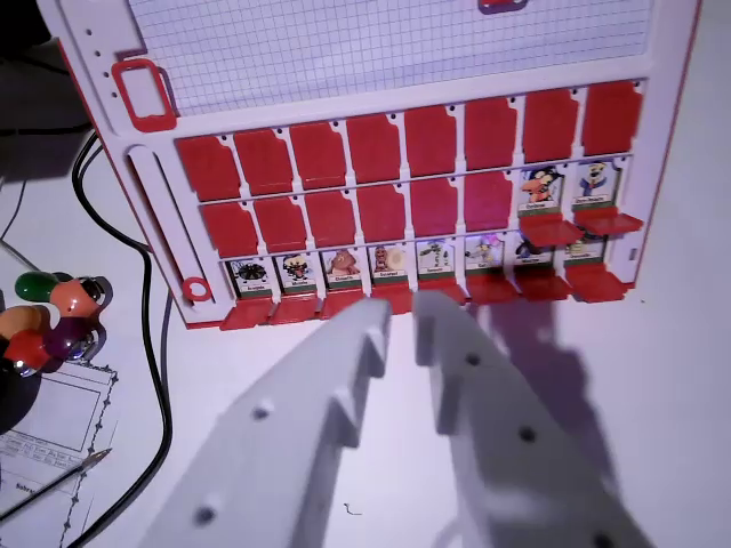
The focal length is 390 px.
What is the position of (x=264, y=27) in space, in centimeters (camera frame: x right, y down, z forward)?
(-4.9, -11.2, 19.1)

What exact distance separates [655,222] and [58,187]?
0.465 meters

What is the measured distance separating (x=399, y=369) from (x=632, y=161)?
0.612 ft

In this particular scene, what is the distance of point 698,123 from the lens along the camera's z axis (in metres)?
0.291

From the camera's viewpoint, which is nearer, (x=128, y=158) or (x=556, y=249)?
(x=128, y=158)

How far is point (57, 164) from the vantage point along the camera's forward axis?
0.339 m

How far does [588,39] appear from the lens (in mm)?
191

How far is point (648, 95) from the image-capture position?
202 mm

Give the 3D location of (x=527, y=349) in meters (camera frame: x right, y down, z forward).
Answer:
(0.107, 0.061, 0.264)

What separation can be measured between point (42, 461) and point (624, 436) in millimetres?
389

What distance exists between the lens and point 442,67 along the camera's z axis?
19.8 cm

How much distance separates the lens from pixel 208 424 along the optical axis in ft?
0.894

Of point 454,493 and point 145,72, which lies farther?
point 454,493

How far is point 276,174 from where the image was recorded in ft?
0.739

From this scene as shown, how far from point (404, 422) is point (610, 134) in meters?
0.210

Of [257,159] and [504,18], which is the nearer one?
[504,18]

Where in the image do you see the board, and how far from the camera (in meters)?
(388, 46), 0.194 meters

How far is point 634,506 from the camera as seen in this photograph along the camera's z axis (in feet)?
0.770
